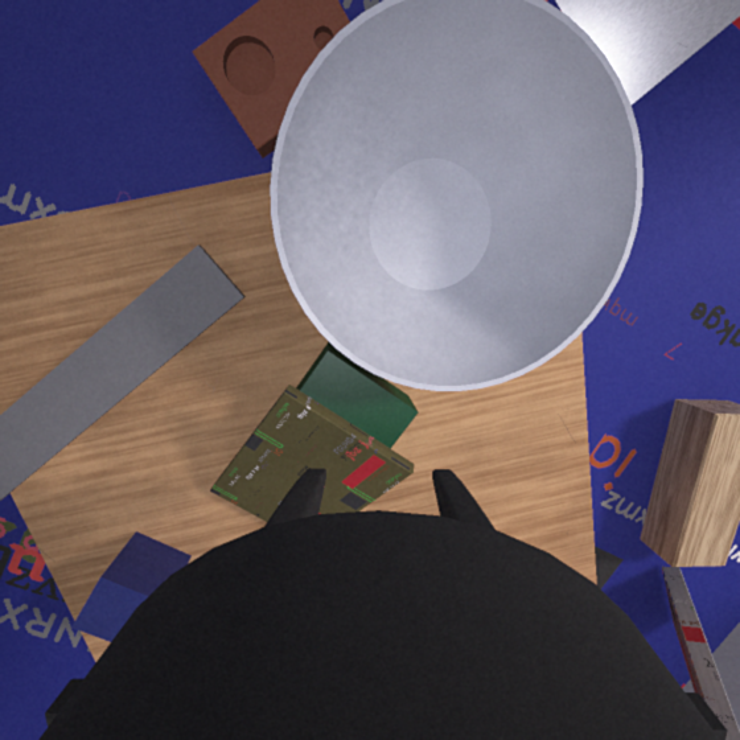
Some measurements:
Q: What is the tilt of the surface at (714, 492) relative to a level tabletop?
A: 0°
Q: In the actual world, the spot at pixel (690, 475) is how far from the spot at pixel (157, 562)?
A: 12.4 in
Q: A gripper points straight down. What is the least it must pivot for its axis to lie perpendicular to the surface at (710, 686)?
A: 90°
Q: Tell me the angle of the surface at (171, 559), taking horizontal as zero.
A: 90°
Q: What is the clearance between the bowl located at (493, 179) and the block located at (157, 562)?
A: 6.6 in
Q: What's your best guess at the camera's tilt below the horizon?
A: 75°
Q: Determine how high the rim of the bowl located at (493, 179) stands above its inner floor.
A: 2.0 in
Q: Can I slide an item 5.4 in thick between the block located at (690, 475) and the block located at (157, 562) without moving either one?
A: Yes
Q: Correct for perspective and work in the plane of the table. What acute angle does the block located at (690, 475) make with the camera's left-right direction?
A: 87°
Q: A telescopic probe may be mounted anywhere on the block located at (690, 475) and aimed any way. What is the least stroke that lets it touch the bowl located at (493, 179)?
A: 4.8 in
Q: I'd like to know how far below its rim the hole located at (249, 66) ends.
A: 0.2 in
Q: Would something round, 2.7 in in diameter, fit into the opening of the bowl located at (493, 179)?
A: Yes
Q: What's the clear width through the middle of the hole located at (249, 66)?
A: 0.9 in
